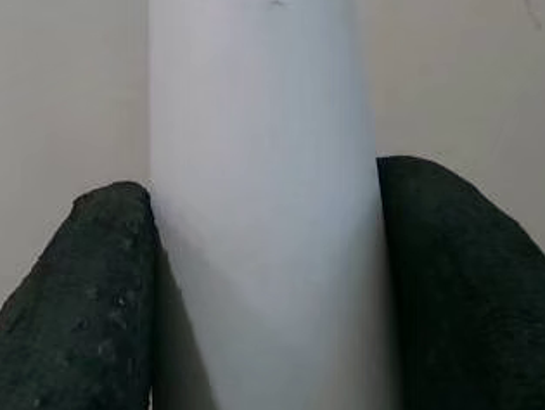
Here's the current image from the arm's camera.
**Question:** the depth at the point at [294, 284]?
a: 2 in b: 6 in c: 1 in d: 3 in
**Answer:** d

**Question:** What depth would a depth sensor at the camera report for the point at [189, 272]? Report lengths in inches. No need to be exact.
**Answer:** 3 in

**Question:** Report the point-to-point distance between the point at [189, 272] and the point at [241, 63]. Report lengths in inches. No need to be exact.
**Answer:** 1 in

**Question:** Tell me the distance between the point at [45, 274] and the point at [301, 243]. Report lengths in inches. No need to be exact.
**Answer:** 1 in

**Question:** Depth of the point at [45, 274] from the viewer?
a: 6 in b: 3 in
**Answer:** b

**Question:** How far back from the lens is the point at [56, 289]?
a: 2 in b: 3 in
**Answer:** b

**Question:** What's the depth to the point at [459, 307]?
a: 1 in b: 2 in c: 3 in
**Answer:** c

